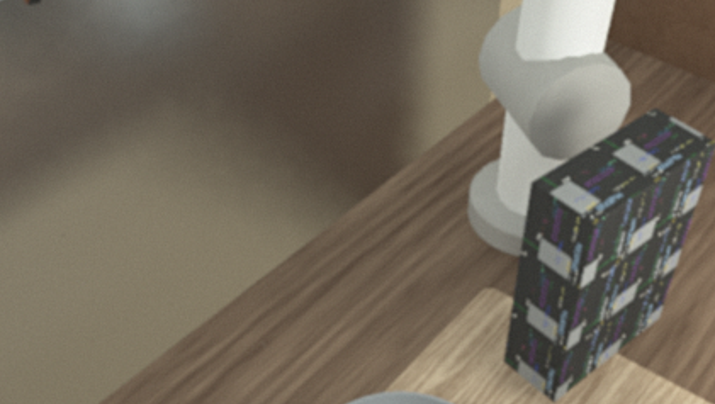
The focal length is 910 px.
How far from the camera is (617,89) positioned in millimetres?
822

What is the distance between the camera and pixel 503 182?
0.93 meters

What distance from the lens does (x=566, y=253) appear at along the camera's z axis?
0.69 m

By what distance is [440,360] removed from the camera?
2.727 feet

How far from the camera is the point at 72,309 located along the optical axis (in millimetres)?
960

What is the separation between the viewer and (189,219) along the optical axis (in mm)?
1042

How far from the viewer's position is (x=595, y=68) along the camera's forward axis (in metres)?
0.80

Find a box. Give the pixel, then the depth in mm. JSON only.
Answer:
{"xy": [602, 248], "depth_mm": 682}

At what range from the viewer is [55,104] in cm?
84.0
